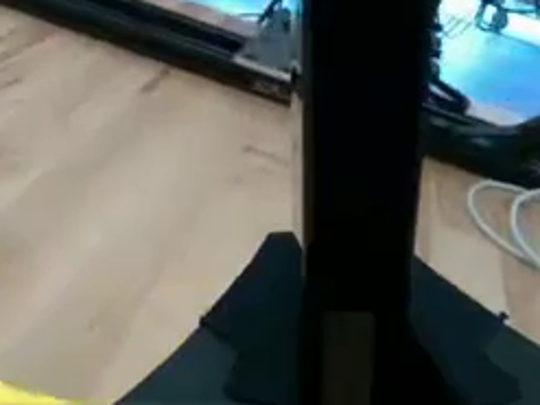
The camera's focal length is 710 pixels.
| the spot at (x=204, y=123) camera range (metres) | 0.50 |
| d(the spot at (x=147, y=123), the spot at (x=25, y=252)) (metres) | 0.16 |
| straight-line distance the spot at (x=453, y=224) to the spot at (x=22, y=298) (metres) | 0.27 |
